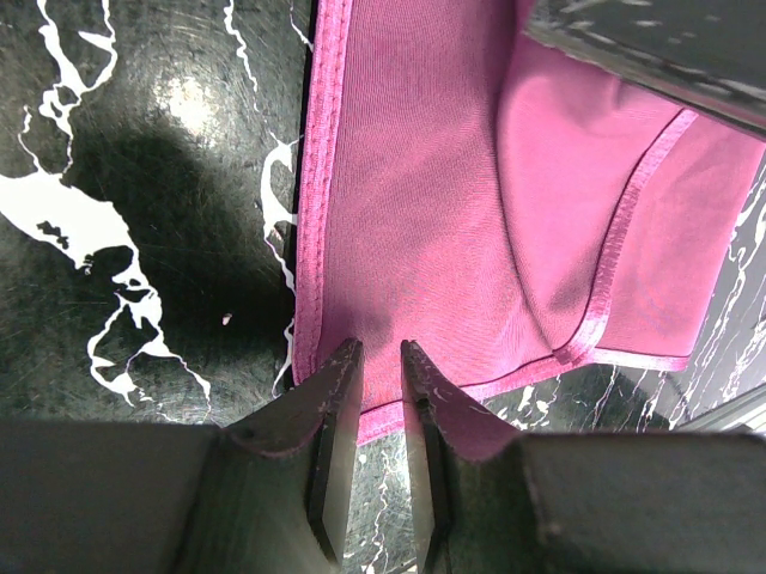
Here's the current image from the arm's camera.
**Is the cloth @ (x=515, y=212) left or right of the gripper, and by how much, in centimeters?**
Right: 4.8 cm.

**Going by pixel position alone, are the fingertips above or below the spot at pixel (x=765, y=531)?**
Above.

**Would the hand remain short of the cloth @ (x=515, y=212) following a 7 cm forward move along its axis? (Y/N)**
N.

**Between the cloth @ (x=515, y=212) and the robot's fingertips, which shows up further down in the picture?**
The robot's fingertips.

